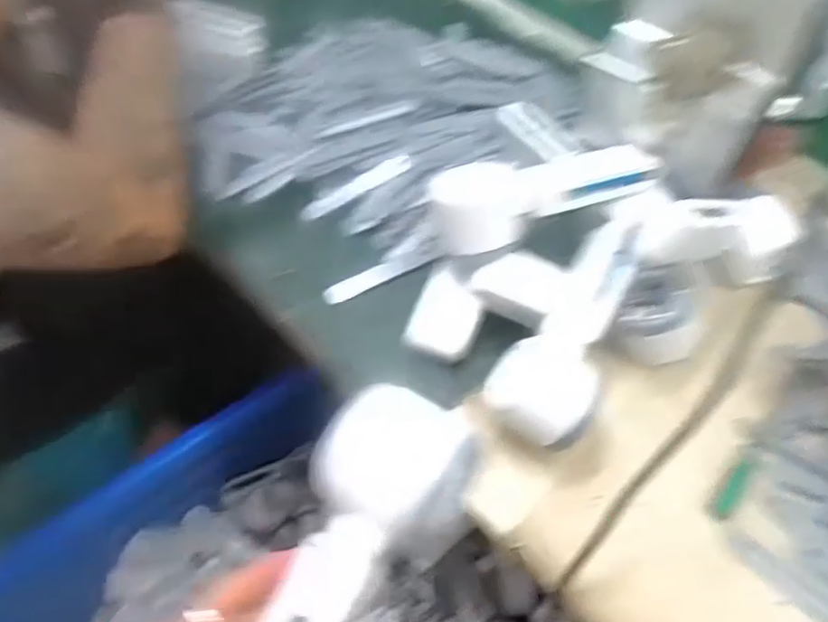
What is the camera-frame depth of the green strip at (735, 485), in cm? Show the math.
Edges: (750, 460), (714, 518)
Physical span across the view ≈ 4.4 cm
Apparent span = √((750 - 714)² + (518 - 460)²) = 68 px
Focal length ≈ 660 px
Depth = focal length × physical span / apparent span = 660 × 4.4 / 68 = 42.7 cm
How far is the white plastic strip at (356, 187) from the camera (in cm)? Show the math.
Edges: (301, 217), (411, 158)
Physical span across the view ≈ 10.5 cm
Apparent span = √((411 - 301)² + (217 - 158)²) = 125 px
Depth = focal length × physical span / apparent span = 660 × 10.5 / 125 = 55.4 cm
